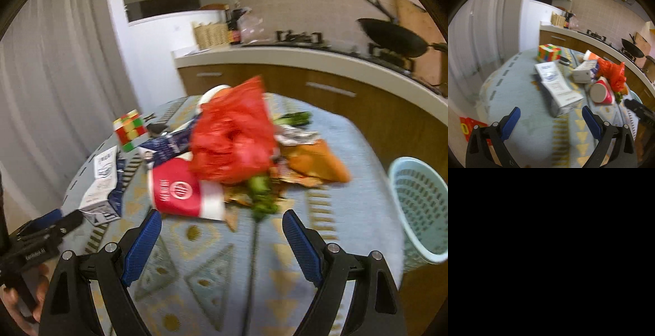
Along the camera's viewing axis, the colourful puzzle cube seen at (548,54) is 8.6 inches out.
Seen from the camera, the red paper cup seen at (602,93) lies at a depth of 6.5 inches.
Going straight from the red paper cup seen at (602,93) to the red plastic bag seen at (612,73) covers 3.4 inches.
The red plastic bag seen at (612,73) sits 7.4 inches from the camera.
Of the two, pixel (515,98) and pixel (541,129), the one nearest the camera is pixel (541,129).
Along the camera's viewing axis, pixel (603,66) is 8.9 inches out.
The vector from pixel (584,85) to the colourful puzzle cube seen at (548,54) has a length of 5.6 inches.
